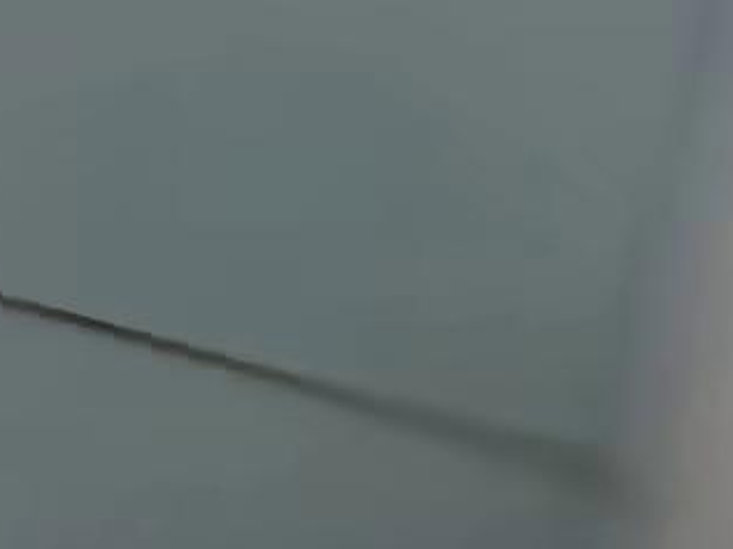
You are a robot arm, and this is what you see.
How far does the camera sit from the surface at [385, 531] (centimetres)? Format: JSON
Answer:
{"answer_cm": 50.3}
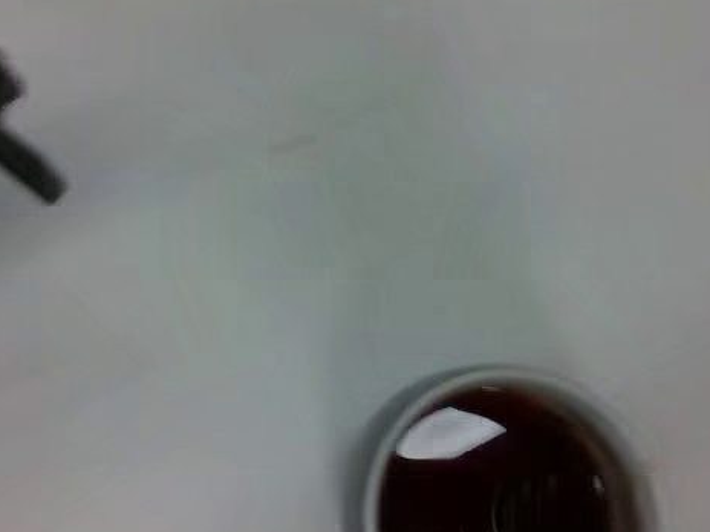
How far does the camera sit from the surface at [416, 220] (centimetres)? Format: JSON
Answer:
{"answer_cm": 35.0}
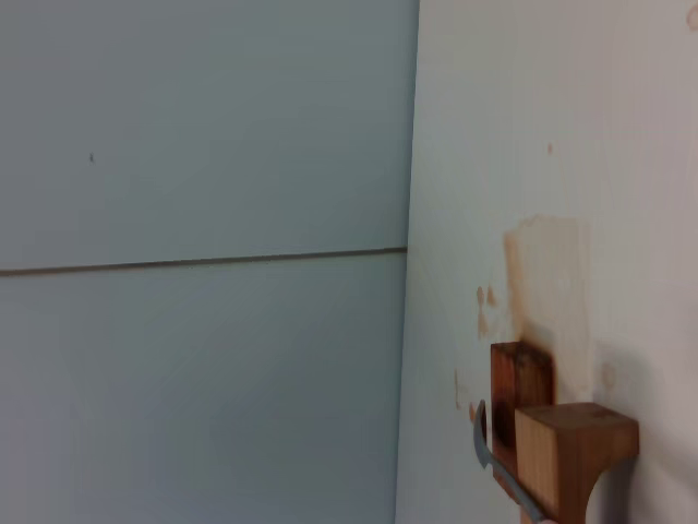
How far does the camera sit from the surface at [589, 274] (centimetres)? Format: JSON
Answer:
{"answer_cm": 23.3}
